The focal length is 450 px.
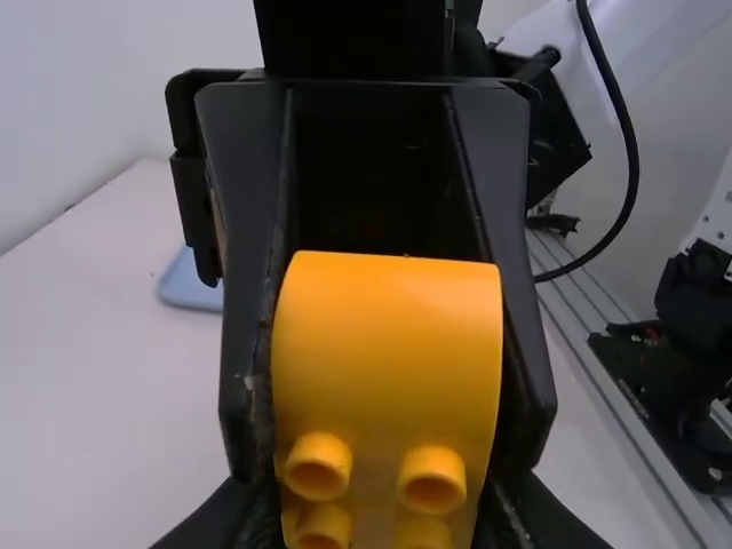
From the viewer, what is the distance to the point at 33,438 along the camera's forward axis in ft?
1.06

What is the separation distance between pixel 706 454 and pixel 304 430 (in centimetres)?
47.4

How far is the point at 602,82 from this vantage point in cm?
21.8

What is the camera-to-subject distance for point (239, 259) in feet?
0.22

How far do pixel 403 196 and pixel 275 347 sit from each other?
0.07 meters

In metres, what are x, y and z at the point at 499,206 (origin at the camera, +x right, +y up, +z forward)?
(0.022, 0.013, 0.080)

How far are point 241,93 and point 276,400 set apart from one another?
0.07m

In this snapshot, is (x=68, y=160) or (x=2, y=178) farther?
(x=68, y=160)

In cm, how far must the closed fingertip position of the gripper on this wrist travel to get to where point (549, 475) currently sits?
36.1

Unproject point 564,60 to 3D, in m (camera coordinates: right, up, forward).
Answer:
(0.090, 0.104, 0.211)

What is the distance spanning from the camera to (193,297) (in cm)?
48.9

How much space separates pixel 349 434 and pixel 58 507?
12.92 inches

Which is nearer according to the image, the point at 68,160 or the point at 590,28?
the point at 590,28

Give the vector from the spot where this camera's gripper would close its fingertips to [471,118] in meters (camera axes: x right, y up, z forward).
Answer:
(0.020, 0.069, 0.001)

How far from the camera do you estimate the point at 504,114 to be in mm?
98

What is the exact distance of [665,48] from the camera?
0.23 m

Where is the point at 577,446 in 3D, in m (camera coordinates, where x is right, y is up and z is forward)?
(0.195, -0.162, 0.429)

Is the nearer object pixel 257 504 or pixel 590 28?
pixel 257 504

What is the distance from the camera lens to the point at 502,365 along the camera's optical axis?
0.204 ft

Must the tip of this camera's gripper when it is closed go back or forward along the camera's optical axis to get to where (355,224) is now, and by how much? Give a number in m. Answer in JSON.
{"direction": "forward", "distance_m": 0.031}

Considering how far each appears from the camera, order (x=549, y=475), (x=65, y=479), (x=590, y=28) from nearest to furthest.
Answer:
(x=590, y=28) → (x=65, y=479) → (x=549, y=475)

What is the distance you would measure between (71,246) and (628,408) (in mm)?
664

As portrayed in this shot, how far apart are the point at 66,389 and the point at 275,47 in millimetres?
371

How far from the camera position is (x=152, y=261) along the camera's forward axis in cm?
55.6

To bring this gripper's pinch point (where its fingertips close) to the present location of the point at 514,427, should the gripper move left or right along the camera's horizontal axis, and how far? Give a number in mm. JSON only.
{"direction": "right", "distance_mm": 18}

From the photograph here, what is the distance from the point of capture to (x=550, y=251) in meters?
0.76

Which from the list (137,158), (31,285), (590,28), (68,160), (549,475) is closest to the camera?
(590,28)
